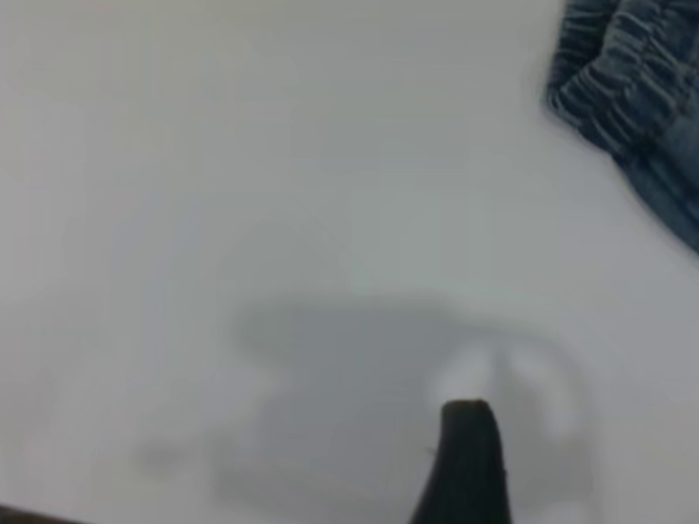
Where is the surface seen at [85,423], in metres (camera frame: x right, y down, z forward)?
(-0.107, 0.066, 0.355)

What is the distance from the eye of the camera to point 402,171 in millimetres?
370

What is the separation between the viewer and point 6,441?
0.355 meters

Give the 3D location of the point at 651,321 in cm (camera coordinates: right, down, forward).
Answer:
(12.8, 2.5, 35.6)

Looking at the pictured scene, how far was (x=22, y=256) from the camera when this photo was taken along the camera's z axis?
367mm

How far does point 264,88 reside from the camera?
0.377 m

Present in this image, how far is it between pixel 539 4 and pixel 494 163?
73 millimetres

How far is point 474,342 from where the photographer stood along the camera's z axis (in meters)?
0.357

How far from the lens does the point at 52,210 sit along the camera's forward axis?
37.0cm

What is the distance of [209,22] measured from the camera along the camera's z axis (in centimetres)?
38.3

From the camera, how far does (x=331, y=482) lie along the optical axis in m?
0.348

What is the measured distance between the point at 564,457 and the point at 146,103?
0.767 ft

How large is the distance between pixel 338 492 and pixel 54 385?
0.408ft

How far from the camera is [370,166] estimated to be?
0.371m

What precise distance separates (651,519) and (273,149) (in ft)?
0.725

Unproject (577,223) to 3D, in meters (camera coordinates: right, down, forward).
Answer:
(0.098, -0.017, 0.364)

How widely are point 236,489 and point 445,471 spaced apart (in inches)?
10.30

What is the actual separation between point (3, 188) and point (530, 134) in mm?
227
